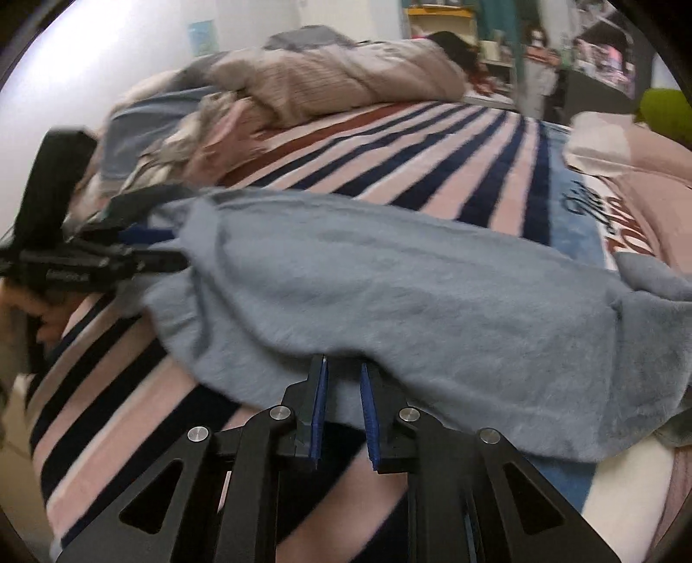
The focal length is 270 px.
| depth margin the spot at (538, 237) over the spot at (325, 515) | 0.102 meters |
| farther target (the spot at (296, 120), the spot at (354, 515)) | The spot at (296, 120) |
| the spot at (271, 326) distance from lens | 0.134 meters |
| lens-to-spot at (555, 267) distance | 0.155 meters |
